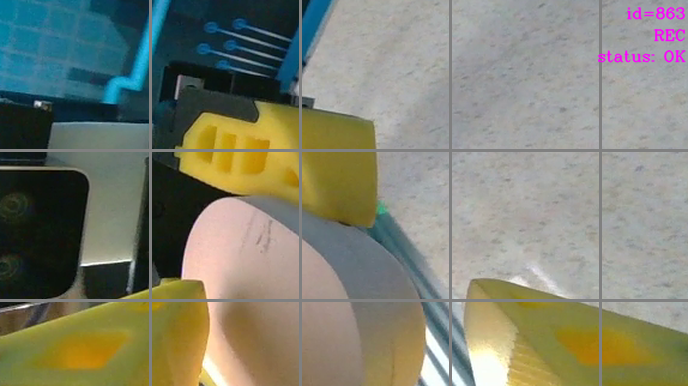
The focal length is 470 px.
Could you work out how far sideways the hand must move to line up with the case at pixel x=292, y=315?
Left 8 millimetres.
